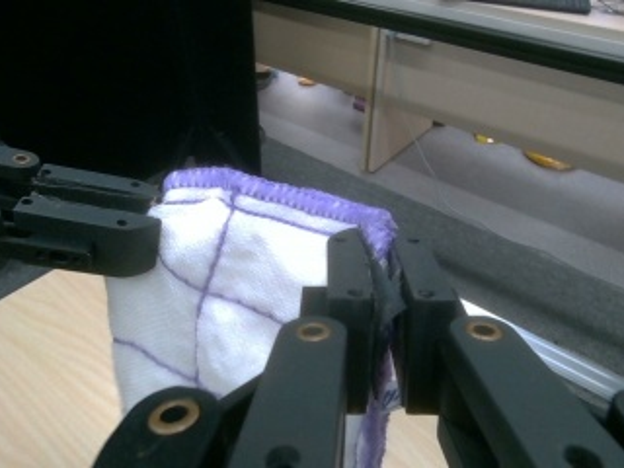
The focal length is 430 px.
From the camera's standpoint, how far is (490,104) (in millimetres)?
1379

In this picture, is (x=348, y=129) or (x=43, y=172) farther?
(x=348, y=129)

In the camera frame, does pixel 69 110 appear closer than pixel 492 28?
No

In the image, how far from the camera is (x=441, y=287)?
0.08 meters

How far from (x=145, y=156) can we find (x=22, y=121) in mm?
386

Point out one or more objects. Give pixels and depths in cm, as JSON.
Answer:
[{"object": "cloth", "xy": [233, 283], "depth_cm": 12.2}]

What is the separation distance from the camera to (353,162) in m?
1.89

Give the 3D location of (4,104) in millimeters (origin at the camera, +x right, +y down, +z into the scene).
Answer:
(-734, -311, 1046)

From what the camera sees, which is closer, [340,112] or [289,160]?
[289,160]

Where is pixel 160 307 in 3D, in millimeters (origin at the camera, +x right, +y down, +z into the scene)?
(-48, 23, 138)

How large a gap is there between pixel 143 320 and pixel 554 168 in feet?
6.73

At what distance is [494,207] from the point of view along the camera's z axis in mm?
1638

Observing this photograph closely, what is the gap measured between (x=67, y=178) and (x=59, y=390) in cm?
39.5

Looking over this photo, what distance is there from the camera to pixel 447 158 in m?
1.91

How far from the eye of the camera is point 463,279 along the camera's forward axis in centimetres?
136.0

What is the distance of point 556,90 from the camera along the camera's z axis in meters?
1.22

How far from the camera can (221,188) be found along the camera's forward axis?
13.2 centimetres

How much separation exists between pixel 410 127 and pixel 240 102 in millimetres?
845
